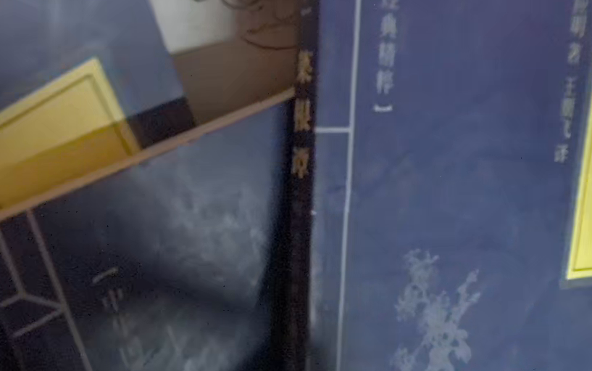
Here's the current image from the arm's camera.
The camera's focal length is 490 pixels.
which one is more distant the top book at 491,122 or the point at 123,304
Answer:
Farther: the top book at 491,122
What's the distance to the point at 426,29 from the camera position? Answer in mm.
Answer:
That's 106 mm.
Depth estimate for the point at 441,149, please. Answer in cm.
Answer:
Around 11.4 cm.
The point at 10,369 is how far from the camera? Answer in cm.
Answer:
About 8.3 cm.
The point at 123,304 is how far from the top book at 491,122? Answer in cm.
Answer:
roughly 8.9 cm
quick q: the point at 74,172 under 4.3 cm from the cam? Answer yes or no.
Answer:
no
